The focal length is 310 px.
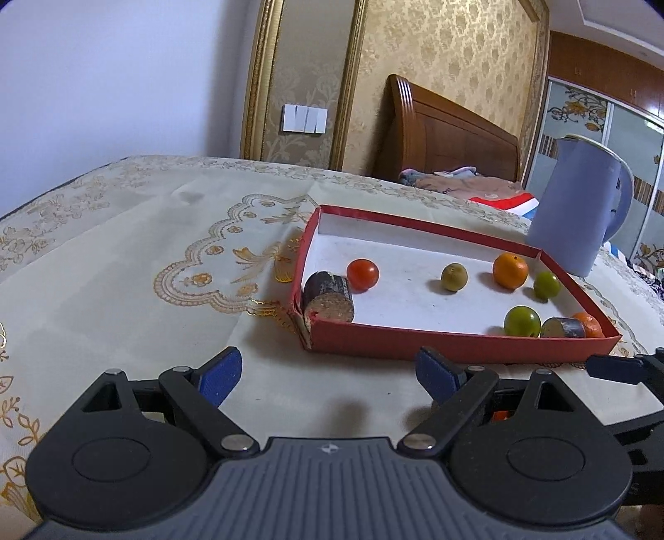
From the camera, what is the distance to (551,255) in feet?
1.416

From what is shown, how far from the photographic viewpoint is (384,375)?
0.610 ft

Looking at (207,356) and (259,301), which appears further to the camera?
(259,301)

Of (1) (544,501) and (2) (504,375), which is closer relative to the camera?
(1) (544,501)

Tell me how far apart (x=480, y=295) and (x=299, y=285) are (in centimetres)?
19.3

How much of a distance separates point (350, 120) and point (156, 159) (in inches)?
30.16

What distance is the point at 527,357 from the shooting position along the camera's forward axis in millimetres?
201

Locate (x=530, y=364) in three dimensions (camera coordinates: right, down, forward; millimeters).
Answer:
(166, 72, 210)

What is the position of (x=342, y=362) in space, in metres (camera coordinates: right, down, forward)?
(0.008, 0.054, 0.191)

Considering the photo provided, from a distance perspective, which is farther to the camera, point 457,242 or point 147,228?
point 457,242

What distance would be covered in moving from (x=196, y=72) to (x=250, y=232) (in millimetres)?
724

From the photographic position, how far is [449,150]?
56.23 inches

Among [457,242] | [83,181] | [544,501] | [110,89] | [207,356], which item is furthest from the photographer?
[110,89]

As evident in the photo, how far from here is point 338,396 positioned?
0.553 ft

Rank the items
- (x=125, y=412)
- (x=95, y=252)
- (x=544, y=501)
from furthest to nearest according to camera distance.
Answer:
(x=95, y=252) > (x=125, y=412) > (x=544, y=501)

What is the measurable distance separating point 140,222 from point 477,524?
0.387 meters

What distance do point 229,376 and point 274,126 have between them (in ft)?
3.023

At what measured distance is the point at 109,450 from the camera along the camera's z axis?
0.047 meters

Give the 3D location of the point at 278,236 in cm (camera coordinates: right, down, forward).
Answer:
(-5.5, -4.4, 33.0)

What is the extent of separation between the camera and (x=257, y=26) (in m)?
0.660

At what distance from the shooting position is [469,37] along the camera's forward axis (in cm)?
127.5

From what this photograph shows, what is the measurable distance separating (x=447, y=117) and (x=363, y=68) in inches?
23.23

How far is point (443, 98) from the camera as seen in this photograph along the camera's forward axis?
4.298 feet
